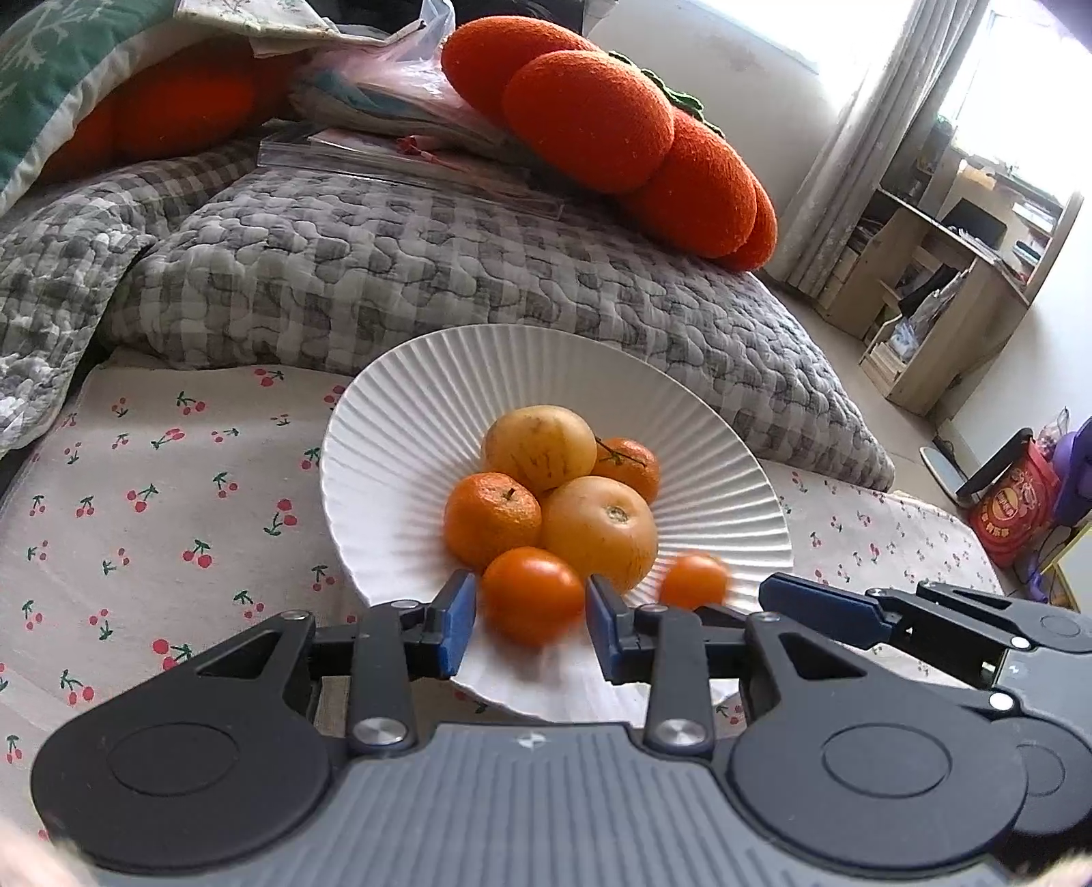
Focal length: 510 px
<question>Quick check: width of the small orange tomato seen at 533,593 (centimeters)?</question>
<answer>Around 3.5 centimeters</answer>
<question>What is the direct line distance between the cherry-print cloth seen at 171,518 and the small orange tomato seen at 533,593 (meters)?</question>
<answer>Around 0.158 meters</answer>
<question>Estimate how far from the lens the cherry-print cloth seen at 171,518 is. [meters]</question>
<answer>Around 0.180 meters</answer>
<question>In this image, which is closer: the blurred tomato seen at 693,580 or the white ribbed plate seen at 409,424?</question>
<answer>The blurred tomato</answer>
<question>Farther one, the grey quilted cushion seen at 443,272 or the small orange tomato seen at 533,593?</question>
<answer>The grey quilted cushion</answer>
